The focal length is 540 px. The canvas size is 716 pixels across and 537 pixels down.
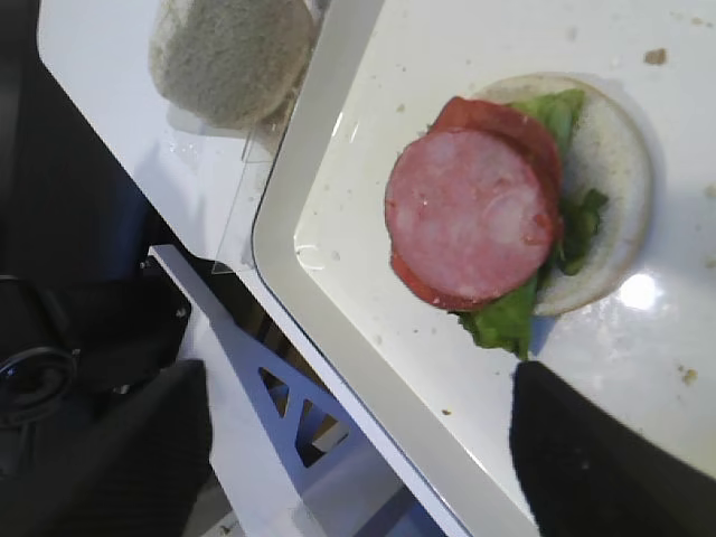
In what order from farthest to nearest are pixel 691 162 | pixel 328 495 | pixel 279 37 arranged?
pixel 328 495
pixel 279 37
pixel 691 162

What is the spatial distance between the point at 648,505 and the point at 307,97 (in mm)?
247

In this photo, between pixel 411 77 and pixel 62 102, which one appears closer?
pixel 411 77

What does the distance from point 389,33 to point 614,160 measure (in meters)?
0.131

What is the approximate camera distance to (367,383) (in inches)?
10.84

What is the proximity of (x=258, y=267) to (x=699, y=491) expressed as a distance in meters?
0.270

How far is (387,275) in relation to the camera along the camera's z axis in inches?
11.03

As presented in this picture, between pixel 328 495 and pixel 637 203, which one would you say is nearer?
pixel 637 203

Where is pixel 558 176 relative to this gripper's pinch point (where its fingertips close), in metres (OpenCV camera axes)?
(0.065, -0.058, 0.060)

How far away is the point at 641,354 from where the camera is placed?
0.198m

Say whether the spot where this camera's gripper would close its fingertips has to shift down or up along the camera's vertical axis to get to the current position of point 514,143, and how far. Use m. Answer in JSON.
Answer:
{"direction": "up", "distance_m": 0.068}

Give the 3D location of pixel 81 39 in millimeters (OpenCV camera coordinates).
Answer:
(-275, -209, 541)

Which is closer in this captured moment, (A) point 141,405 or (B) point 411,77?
(A) point 141,405

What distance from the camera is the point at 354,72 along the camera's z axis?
0.921ft

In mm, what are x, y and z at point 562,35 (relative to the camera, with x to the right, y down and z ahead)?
(75, -81, 206)

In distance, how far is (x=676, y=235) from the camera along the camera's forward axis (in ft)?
0.610

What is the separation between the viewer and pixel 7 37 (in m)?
0.667

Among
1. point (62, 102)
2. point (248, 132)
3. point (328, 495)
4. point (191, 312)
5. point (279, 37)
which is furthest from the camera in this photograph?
point (62, 102)

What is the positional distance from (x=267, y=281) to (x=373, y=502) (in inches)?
13.30

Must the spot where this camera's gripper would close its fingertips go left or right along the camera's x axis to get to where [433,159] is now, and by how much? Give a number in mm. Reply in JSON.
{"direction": "right", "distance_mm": 26}

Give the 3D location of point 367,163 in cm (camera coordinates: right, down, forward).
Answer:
(0.3, -4.6, 28.3)

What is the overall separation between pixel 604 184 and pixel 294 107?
6.27 inches

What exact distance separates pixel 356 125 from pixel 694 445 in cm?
20.2

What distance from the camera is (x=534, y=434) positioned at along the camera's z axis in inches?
4.14

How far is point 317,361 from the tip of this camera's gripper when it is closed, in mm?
215

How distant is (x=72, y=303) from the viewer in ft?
1.438

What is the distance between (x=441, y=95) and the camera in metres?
0.247
